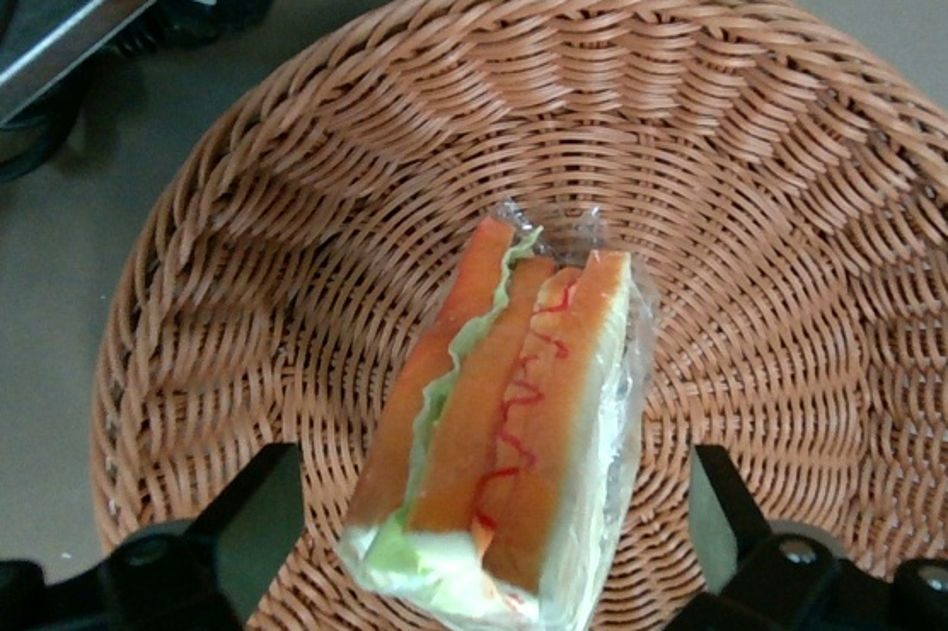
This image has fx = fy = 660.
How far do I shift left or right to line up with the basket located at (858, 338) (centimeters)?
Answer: 12.6 centimeters right to line up with the basket located at (858, 338).
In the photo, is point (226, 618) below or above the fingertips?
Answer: In the photo, point (226, 618) is below the fingertips.
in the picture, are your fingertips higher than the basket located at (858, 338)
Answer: No.
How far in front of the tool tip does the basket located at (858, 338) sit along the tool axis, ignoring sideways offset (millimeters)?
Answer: Roughly 81 millimeters ahead of the tips.
